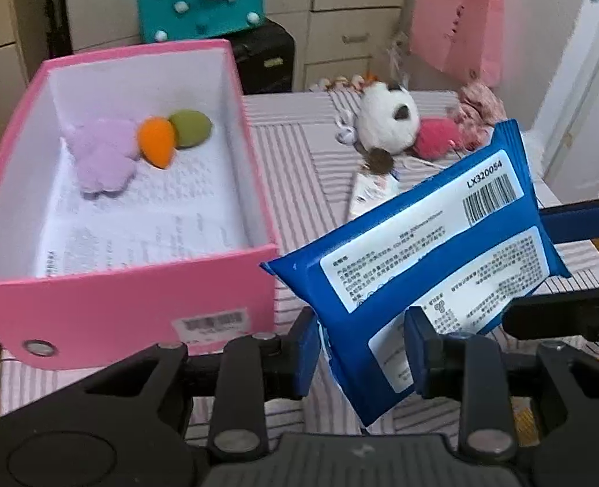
### Please give distance of pixel column 74, row 171 from pixel column 106, row 107. I need it in cm.
9.1cm

### Give the depth of pixel column 564, row 363 relative to the camera. I need it in cm.
7.8cm

### How much more remote from the camera is pixel column 348, row 154 than pixel column 74, row 171? I need it in cm.
9.2cm

### In this picture, how far from the camera is pixel column 48, row 62? I need it in cm.
36.5cm

### Of pixel column 106, row 107 and pixel column 526, row 330, which is a longer way from the camera?
pixel column 106, row 107

### How far is pixel column 464, row 232 from me, looking through this camera? I need it in cm.
16.0cm

### How distant is pixel column 348, row 154 from pixel column 526, row 330? I need it in cm.
35.9cm

